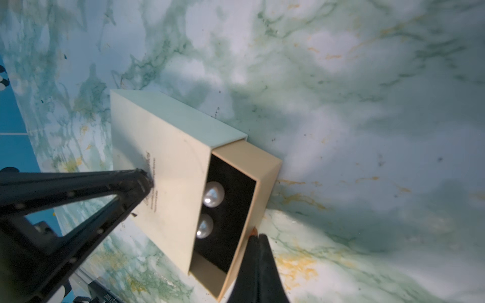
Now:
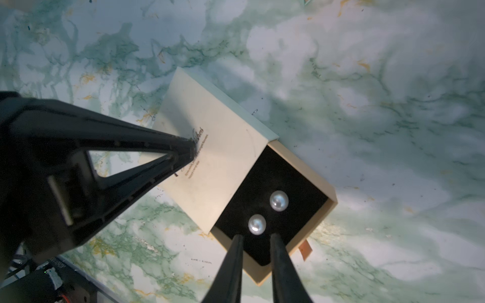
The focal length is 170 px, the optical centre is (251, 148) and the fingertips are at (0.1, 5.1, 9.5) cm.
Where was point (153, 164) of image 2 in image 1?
[103, 210]
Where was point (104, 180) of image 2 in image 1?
[56, 242]
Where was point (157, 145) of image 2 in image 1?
[87, 190]
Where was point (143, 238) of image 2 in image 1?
[162, 274]
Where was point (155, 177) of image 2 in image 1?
[102, 226]
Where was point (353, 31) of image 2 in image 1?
out of view
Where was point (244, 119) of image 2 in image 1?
[180, 129]
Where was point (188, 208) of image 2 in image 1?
[164, 247]
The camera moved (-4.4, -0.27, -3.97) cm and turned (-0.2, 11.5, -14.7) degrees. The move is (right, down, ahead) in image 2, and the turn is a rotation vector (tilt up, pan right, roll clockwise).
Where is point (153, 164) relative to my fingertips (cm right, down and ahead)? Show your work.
In image 1: (103, 210)
Lens distortion: small
Corrected for the turn = (103, 210) rotated by (0.2, -11.5, 14.7) degrees = (14, 170)
Disparity in x = 14 − 153 = -139 px
Pixels from centre = 14 − 251 = -237 px
Depth = (focal length × move right − pixels from centre × move ahead) / disparity = (170 × (-4.4) − (-237) × (-3.97)) / (-139) = (-748 − 940.89) / (-139) = -1688.89 / (-139) = 12.2 cm
Right of the camera = (x − centre x) × depth / focal length = (153 − 251) × 12.2 / 170 = -7.0 cm
Down from the camera = (y − centre y) × depth / focal length = (164 − 148) × 12.2 / 170 = 1.1 cm
From the fingertips = (right, down, depth) − fingertips = (-7.0, 1.1, 12.2) − (0.1, 5.1, 9.5) = (-7.1, -4.0, 2.7) cm
Between the fingers? no
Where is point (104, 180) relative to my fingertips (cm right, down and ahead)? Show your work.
In image 1: (56, 242)
Lens distortion: small
Corrected for the turn = (56, 242) rotated by (0.2, -11.5, 14.7) degrees = (-75, 198)
Disparity in x = -75 − 104 = -179 px
Pixels from centre = -75 − 251 = -326 px
Depth = (focal length × move right − pixels from centre × move ahead) / disparity = (170 × (-4.4) − (-326) × (-3.97)) / (-179) = (-748 − 1294.22) / (-179) = -2042.22 / (-179) = 11.4 cm
Right of the camera ≈ -10.0 cm
Down from the camera ≈ 2.0 cm
From the fingertips = (right, down, depth) − fingertips = (-10.0, 2.0, 11.4) − (0.1, 5.1, 9.5) = (-10.1, -3.1, 1.9) cm
Between the fingers? no
